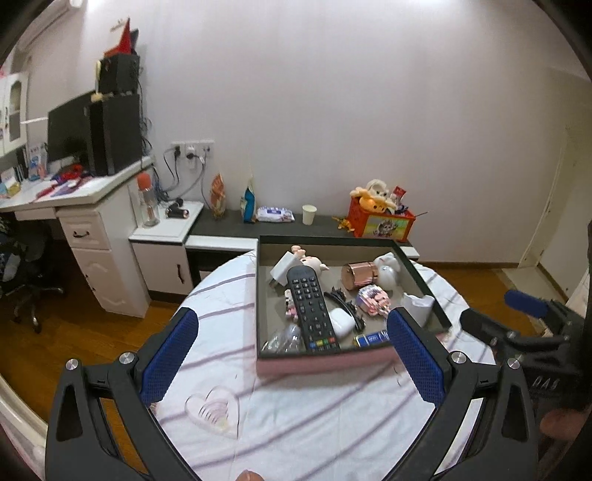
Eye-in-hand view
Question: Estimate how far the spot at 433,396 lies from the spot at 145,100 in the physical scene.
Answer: 1429 millimeters.

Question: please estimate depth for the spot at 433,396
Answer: 57 millimeters.

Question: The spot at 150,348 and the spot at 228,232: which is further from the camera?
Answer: The spot at 228,232.

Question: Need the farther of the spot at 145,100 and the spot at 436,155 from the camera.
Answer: The spot at 436,155.

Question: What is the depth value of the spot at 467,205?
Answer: 1349 millimeters.

